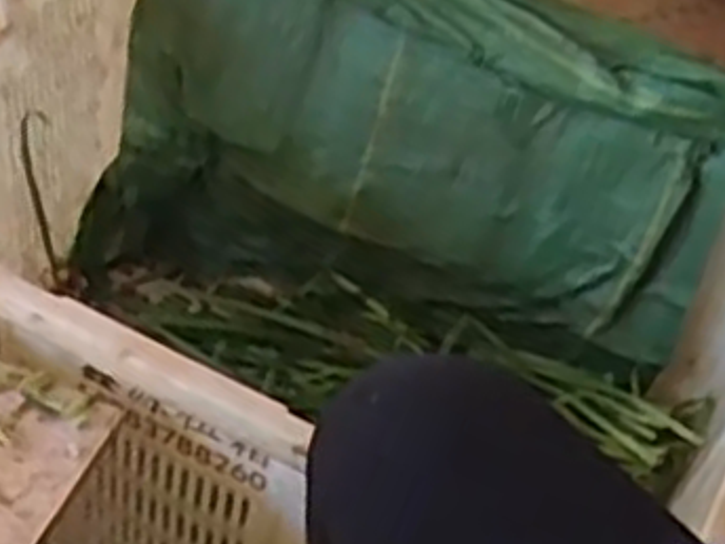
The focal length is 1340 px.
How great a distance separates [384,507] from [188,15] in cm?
60.0

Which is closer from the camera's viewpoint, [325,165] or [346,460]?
[346,460]

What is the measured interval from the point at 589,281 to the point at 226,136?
0.330 meters

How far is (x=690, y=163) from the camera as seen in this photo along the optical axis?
103.9 cm

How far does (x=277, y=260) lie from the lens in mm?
1243

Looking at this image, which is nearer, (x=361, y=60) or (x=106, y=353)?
(x=106, y=353)

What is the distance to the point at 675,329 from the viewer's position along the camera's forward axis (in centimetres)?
113.2

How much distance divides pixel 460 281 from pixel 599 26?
24.8cm

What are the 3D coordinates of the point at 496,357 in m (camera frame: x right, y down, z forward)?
(0.114, 0.074, 1.155)

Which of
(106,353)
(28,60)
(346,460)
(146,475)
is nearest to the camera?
(346,460)

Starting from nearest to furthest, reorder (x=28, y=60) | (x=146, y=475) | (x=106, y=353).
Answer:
(x=106, y=353), (x=146, y=475), (x=28, y=60)

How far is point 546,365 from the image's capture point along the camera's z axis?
1155mm

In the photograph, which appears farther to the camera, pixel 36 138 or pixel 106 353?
pixel 36 138

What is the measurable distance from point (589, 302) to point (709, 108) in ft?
0.700

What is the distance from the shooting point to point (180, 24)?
1108 mm

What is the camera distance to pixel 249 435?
756mm

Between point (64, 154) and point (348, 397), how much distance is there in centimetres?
65.0

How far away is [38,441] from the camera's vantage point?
0.764 metres

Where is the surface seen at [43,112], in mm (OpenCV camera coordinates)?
(-267, -132, 1119)

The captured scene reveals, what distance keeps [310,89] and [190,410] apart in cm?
41.9

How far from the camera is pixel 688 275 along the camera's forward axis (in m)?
1.099

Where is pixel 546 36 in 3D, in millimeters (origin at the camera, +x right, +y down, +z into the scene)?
(135, -172, 1018)

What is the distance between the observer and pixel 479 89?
1.064 meters
